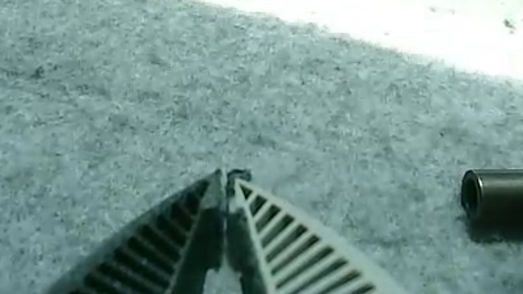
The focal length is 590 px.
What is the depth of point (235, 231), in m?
0.12
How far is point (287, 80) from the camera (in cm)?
24.0
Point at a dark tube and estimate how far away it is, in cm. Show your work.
Position in the image: (496, 197)
Edge pixels: (515, 169), (515, 226)
Span in the image = 226 - 169 = 57 px
Physical span ≈ 1.9 cm
Distance = focal length · physical span / span in the image = 590 · 1.9 / 57 = 19.7 cm
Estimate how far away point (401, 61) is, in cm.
24.8
